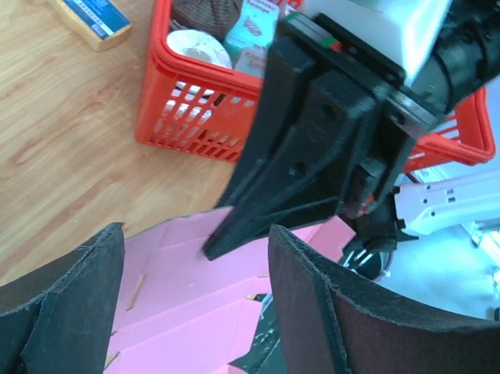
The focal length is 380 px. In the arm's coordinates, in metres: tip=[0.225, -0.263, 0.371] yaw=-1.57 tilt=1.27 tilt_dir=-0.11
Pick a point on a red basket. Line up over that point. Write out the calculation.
Red basket: pixel (198, 96)
Spot straight below the gripper: (166, 249)
Gap right in the picture ≈ 0.065 m
Gap up in the picture ≈ 0.188 m
Picture right, in the arm's axes = (cos(yaw), sin(yaw)) = (cos(-1.57), sin(-1.57)) = (0.001, -1.000)
Picture up, in the arm's axes = (-sin(yaw), cos(yaw)) = (1.000, 0.001)
Move = gap right · picture right + gap up · picture up = 0.065 · (0.001, -1.000) + 0.188 · (1.000, 0.001) = (0.188, -0.065) m
New position = tip + move = (0.225, -0.263) + (0.188, -0.065) = (0.413, -0.328) m
Length of the move = √(0.188² + (-0.065)²) = 0.199 m
Lined up already (within 0.02 m)? 0.199 ≥ 0.02, so no
